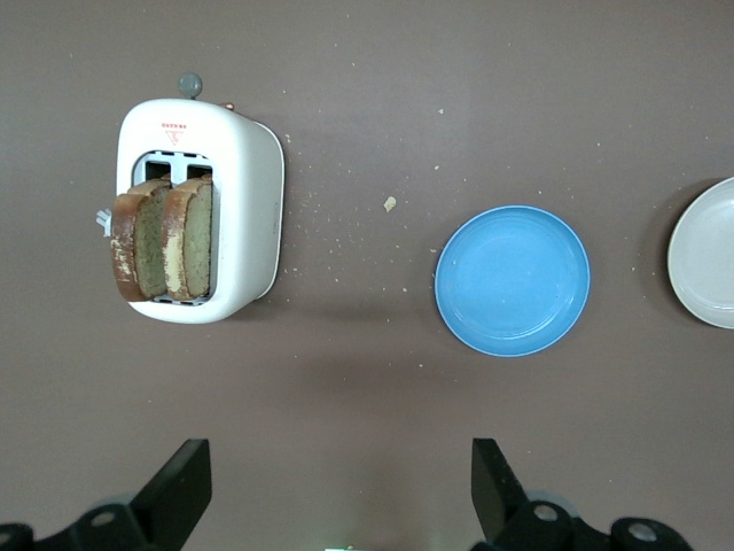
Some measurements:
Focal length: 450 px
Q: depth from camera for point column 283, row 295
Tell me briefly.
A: 24.0 inches.
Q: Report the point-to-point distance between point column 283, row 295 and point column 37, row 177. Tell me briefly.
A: ~14.4 inches
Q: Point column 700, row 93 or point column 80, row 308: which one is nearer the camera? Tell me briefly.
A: Closer: point column 700, row 93
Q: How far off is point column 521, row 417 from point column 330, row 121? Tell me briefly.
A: Estimated: 19.0 inches.
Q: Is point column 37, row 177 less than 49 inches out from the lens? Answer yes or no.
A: Yes
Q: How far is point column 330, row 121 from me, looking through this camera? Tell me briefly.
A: Approximately 22.3 inches.
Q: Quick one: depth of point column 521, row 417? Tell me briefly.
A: Somewhere near 24.7 inches.
